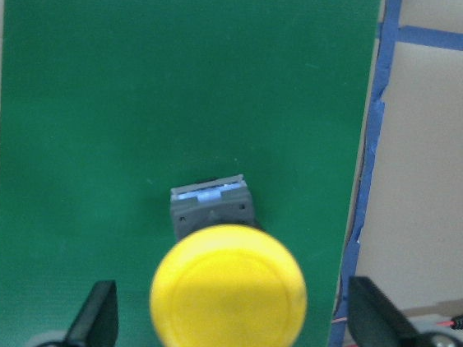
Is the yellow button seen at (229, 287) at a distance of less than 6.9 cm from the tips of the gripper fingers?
yes

